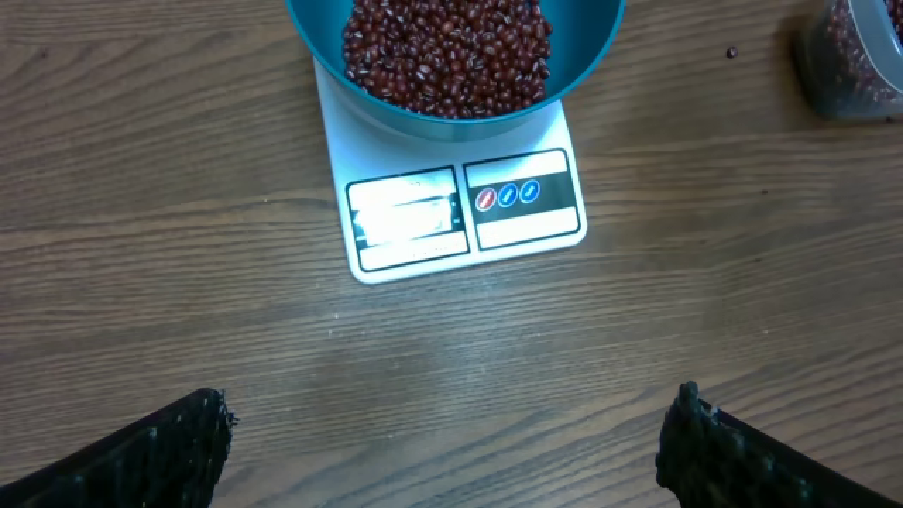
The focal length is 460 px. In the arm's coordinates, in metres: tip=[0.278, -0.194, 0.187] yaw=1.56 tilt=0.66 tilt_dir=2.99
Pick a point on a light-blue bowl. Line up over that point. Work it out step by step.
Light-blue bowl: at (584, 20)
Spot straight below the gripper: (416, 368)
Offset right in the picture ~ 0.086 m
Offset up in the picture ~ 0.194 m
Picture right, in the arm's axes = (cos(yaw), sin(yaw)) = (cos(1.56), sin(1.56)) = (0.011, 1.000)
Picture up, in the arm's axes = (-sin(yaw), cos(yaw)) = (-1.000, 0.011)
Move = offset right * picture right + offset up * picture up = 0.086 * (0.011, 1.000) + 0.194 * (-1.000, 0.011) = (-0.193, 0.088) m
Target = tip + move = (0.278, -0.194) + (-0.193, 0.088) = (0.085, -0.106) m
Distance to move = sqrt((-0.193)**2 + 0.088**2) = 0.212 m
Lined up already (within 0.02 m)? 0.212 >= 0.02, so no
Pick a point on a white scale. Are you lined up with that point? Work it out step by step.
White scale: at (453, 205)
Spot straight below the gripper: (416, 368)
Offset right in the picture ~ 0.020 m
Offset up in the picture ~ 0.100 m
Picture right, in the arm's axes = (cos(yaw), sin(yaw)) = (cos(1.56), sin(1.56)) = (0.011, 1.000)
Picture up, in the arm's axes = (-sin(yaw), cos(yaw)) = (-1.000, 0.011)
Move = offset right * picture right + offset up * picture up = 0.020 * (0.011, 1.000) + 0.100 * (-1.000, 0.011) = (-0.100, 0.021) m
Target = tip + move = (0.278, -0.194) + (-0.100, 0.021) = (0.178, -0.173) m
Distance to move = sqrt((-0.100)**2 + 0.021**2) = 0.102 m
Lined up (within 0.02 m)? 0.102 >= 0.02, so no
